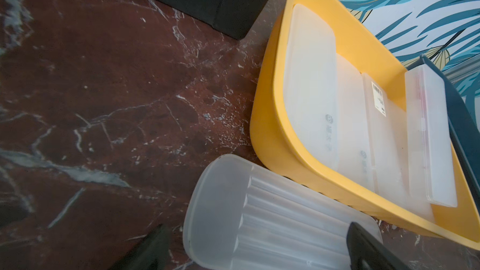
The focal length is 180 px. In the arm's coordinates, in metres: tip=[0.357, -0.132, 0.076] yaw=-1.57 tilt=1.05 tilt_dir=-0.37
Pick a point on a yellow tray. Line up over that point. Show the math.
Yellow tray: at (280, 149)
Spot straight below the gripper: (223, 229)
Error right in the picture ≈ 0.024 m
Error up in the picture ≈ 0.049 m
Picture right, in the arm's axes = (cos(yaw), sin(yaw)) = (cos(-1.57), sin(-1.57)) = (0.001, -1.000)
Picture up, in the arm's axes = (-sin(yaw), cos(yaw)) = (1.000, 0.001)
Move = error right × picture right + error up × picture up = 0.024 × (0.001, -1.000) + 0.049 × (1.000, 0.001) = (0.049, -0.024) m
New position = tip + move = (0.357, -0.132) + (0.049, -0.024) = (0.406, -0.156) m
Length of the move = √(0.049² + (-0.024)²) = 0.055 m
Already lined up (within 0.02 m)? 0.055 ≥ 0.02, so no
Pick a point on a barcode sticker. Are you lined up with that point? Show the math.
Barcode sticker: at (376, 92)
Spot straight below the gripper: (223, 229)
Error right in the picture ≈ 0.253 m
Error up in the picture ≈ 0.195 m
Picture right, in the arm's axes = (cos(yaw), sin(yaw)) = (cos(-1.57), sin(-1.57)) = (0.001, -1.000)
Picture up, in the arm's axes = (-sin(yaw), cos(yaw)) = (1.000, 0.001)
Move = error right × picture right + error up × picture up = 0.253 × (0.001, -1.000) + 0.195 × (1.000, 0.001) = (0.195, -0.253) m
New position = tip + move = (0.357, -0.132) + (0.195, -0.253) = (0.552, -0.385) m
Length of the move = √(0.195² + (-0.253)²) = 0.319 m
Lined up (within 0.02 m)? 0.319 ≥ 0.02, so no
